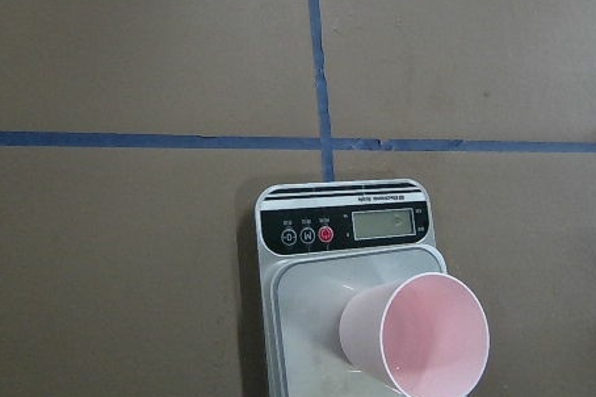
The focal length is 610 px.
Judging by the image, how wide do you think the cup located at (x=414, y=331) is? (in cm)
9.3 centimeters.
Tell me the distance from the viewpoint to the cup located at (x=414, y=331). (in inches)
16.9 inches.
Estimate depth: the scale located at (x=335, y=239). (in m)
0.462 meters.
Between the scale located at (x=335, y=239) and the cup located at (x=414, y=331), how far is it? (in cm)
8.7 centimeters.
